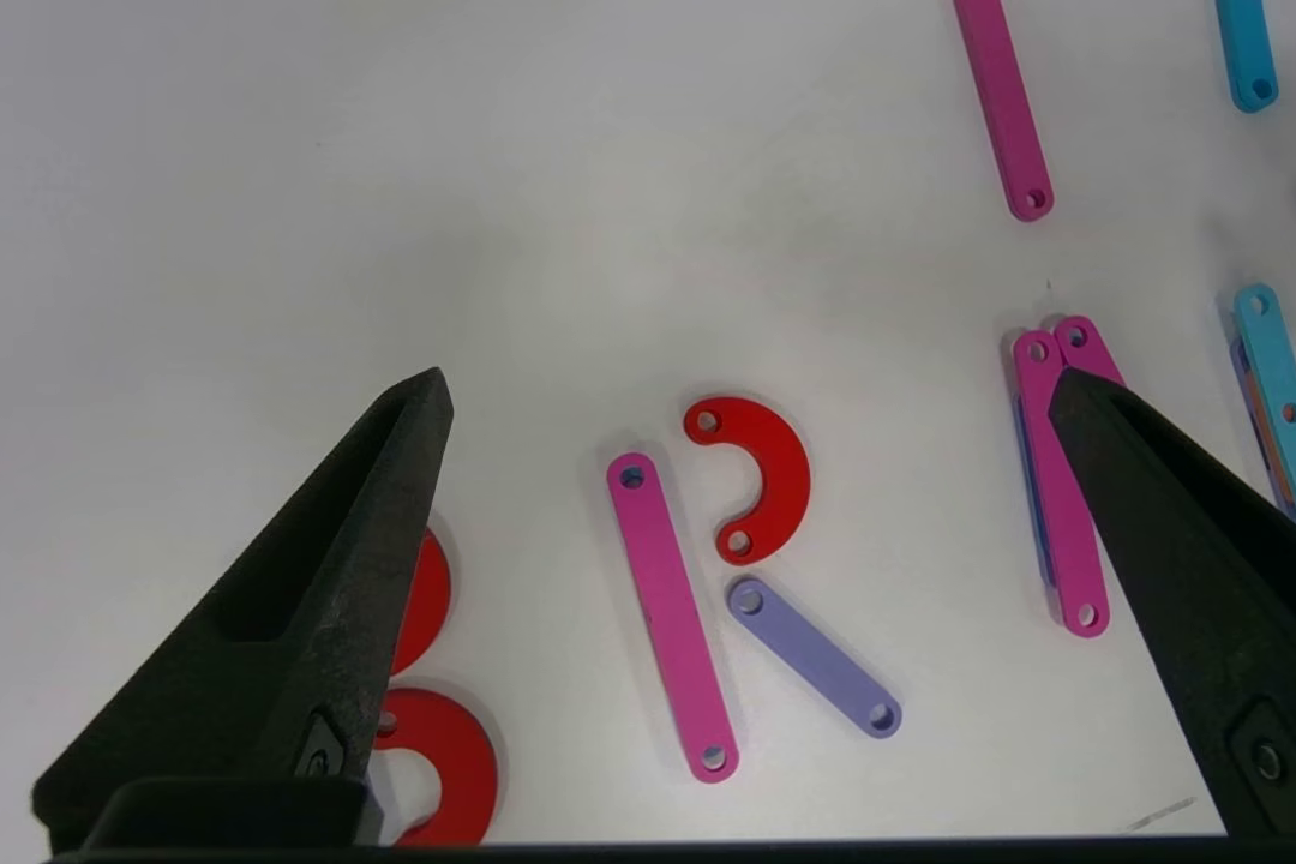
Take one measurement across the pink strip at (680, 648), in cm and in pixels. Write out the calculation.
Physical span ≈ 13.3 cm
Opposite edges: (625, 454), (719, 781)
Span in pixels = sqrt((719 - 625)^2 + (781 - 454)^2) = 340 px
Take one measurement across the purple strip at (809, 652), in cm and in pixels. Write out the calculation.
Physical span ≈ 9.2 cm
Opposite edges: (731, 582), (896, 730)
Span in pixels = sqrt((896 - 731)^2 + (730 - 582)^2) = 222 px
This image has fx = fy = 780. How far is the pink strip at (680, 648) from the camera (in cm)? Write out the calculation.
Depth = focal length * physical span / span in pixels = 780 * 13.3 / 340 = 30.5 cm
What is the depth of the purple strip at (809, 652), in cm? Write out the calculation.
Depth = focal length * physical span / span in pixels = 780 * 9.2 / 222 = 32.3 cm
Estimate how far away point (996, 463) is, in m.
0.333
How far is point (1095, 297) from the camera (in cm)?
34.6
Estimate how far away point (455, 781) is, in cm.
29.0
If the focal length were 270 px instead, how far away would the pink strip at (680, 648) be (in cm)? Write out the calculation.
Depth = focal length * physical span / span in pixels = 270 * 13.3 / 340 = 10.6 cm
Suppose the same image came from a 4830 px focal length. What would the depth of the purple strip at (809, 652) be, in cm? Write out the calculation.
Depth = focal length * physical span / span in pixels = 4830 * 9.2 / 222 = 200.2 cm
